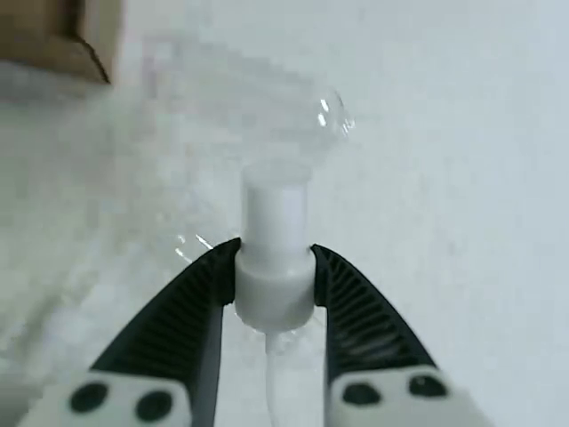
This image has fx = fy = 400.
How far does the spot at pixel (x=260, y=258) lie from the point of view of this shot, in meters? 0.116 m.
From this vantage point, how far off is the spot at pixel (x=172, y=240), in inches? 9.5 in.
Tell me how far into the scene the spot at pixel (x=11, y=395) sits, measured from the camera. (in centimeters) 21.9 cm.
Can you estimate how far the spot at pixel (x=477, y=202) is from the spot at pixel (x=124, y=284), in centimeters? 24.7 cm.
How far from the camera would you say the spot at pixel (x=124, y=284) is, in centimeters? 23.8 cm.
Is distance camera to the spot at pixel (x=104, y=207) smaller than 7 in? No.
